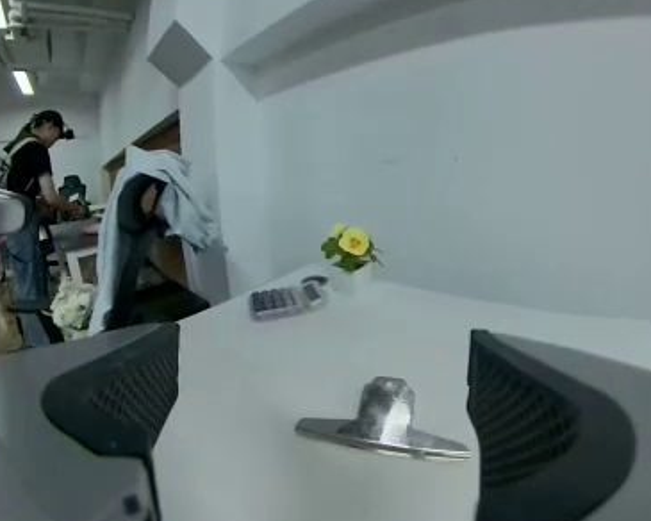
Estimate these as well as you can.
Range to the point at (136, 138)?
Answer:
189.2 cm
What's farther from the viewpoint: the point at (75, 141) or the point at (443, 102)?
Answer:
The point at (75, 141)
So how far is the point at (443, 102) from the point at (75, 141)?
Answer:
622.1 cm
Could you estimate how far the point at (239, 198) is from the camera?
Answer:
99.7 cm
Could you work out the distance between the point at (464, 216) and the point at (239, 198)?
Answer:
79.2 cm
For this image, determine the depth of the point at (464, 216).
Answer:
58.3 cm
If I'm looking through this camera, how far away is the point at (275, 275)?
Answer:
116.8 cm
